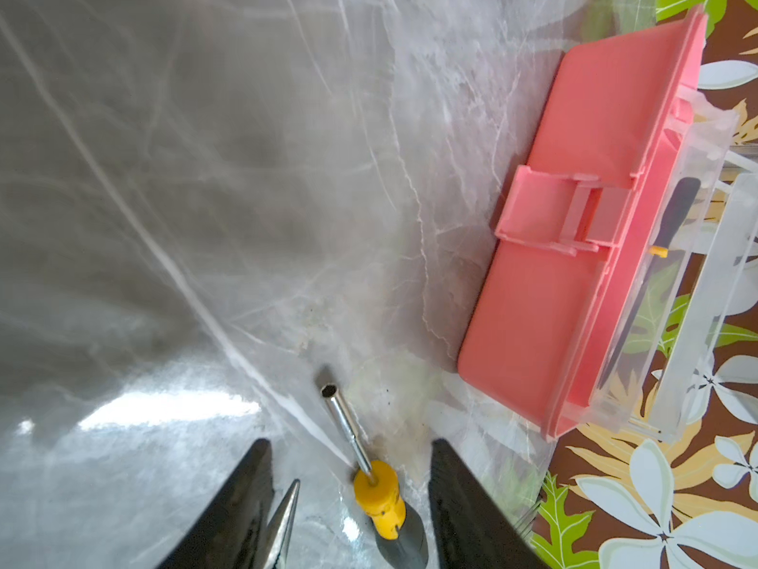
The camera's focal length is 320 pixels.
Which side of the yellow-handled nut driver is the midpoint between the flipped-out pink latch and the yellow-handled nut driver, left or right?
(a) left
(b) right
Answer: b
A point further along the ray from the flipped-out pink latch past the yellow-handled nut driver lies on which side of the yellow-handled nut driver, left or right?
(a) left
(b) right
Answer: a
